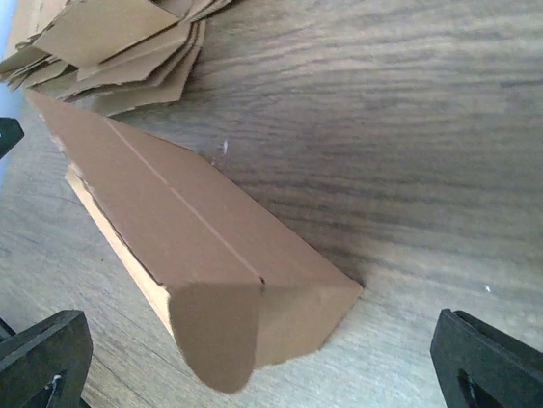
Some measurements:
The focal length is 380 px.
From this vantage point, how far off is point <268, 397>? Tell me briefly. Answer: Point <268, 397> sits about 24.3 cm away.
Checking: how far is point <179, 281> from point <349, 219>? Tell me briefly. Answer: Approximately 13.8 cm.
Give the depth of point <191, 134> relative to the camera. Tell me briefly. Answer: I'd estimate 33.1 cm.
What is the depth value of point <179, 281>? Tell me briefly. Answer: Estimated at 11.5 cm.
What's the depth of point <271, 61> in this frame? Tell me briefly. Answer: The depth is 28.8 cm.
Is point <537, 73> nearer the camera than point <97, 250>, or is it the reverse? Tell me briefly. Answer: Point <537, 73> is in front.
